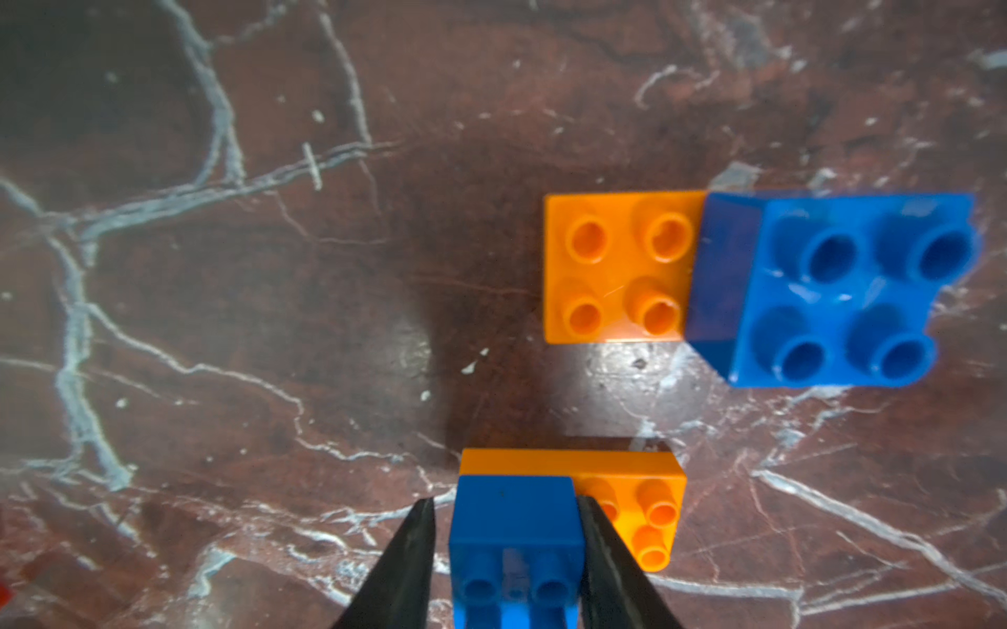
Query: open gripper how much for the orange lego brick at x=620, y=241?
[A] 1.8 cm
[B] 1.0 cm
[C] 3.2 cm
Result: [C]
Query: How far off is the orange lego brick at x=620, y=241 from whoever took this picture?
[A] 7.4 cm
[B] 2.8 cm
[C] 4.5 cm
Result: [A]
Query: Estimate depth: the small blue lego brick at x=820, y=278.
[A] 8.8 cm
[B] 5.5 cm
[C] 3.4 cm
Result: [B]
